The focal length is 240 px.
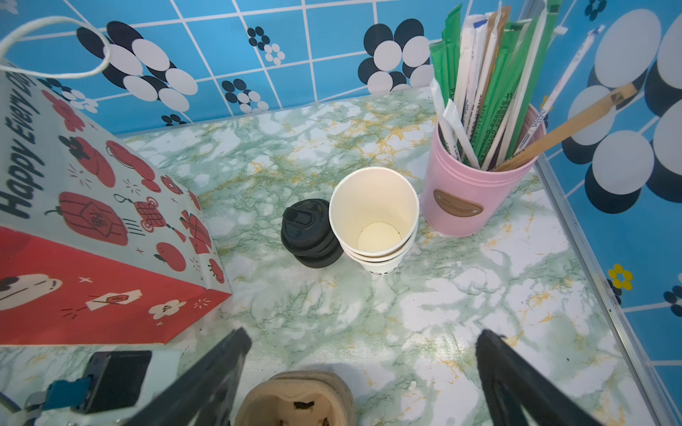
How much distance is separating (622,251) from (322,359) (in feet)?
1.377

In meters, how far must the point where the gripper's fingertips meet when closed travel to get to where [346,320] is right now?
0.246

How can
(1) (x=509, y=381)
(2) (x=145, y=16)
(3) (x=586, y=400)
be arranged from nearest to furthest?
(1) (x=509, y=381), (3) (x=586, y=400), (2) (x=145, y=16)

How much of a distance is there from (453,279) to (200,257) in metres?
0.352

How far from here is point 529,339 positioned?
28.7 centimetres

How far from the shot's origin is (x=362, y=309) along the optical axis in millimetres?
325

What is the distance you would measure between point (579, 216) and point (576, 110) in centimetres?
15.5

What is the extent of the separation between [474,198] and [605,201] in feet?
0.787

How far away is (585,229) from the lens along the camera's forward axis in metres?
0.370

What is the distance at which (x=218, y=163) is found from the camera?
1.562 feet

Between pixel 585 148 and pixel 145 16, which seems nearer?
pixel 585 148

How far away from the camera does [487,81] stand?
23.9 cm

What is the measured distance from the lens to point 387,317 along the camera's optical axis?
0.317 metres

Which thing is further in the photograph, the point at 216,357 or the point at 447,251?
the point at 447,251

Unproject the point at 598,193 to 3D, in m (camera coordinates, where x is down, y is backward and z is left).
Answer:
(-0.019, -0.345, -0.345)

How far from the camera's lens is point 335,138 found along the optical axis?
46.5 centimetres

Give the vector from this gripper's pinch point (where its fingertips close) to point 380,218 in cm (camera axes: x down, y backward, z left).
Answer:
(-3.5, -23.1, -3.0)

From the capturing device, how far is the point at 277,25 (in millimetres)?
417

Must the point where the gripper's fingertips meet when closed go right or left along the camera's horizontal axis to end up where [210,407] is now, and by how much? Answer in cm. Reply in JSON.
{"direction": "left", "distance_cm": 4.8}

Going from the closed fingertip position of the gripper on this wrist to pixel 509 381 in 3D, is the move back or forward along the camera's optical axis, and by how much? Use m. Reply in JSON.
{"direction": "back", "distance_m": 0.021}

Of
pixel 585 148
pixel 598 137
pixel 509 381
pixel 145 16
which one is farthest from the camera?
pixel 145 16

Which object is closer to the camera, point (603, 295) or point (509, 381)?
point (509, 381)

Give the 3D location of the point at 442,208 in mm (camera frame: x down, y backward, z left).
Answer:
(2, -301, -103)

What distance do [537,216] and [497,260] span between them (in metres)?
0.092

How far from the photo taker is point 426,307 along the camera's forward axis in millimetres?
316

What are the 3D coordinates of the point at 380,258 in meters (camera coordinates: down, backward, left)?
(0.046, -0.230, -0.020)

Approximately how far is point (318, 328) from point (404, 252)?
0.566 feet
